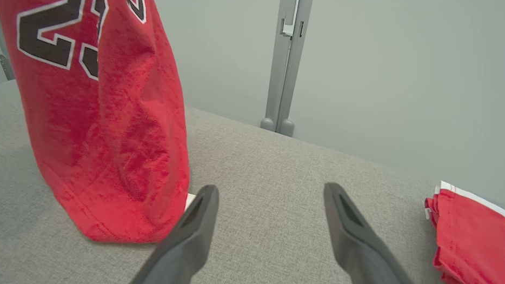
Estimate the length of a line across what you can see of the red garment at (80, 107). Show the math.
Real span ~ 14.9 cm
Edge pixels: (26, 121), (179, 83)
Span in the image = sqrt((179 - 26)**2 + (121 - 83)**2) = 158 px
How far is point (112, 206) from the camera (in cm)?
25.6
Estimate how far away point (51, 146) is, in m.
0.26
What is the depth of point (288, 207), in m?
0.31
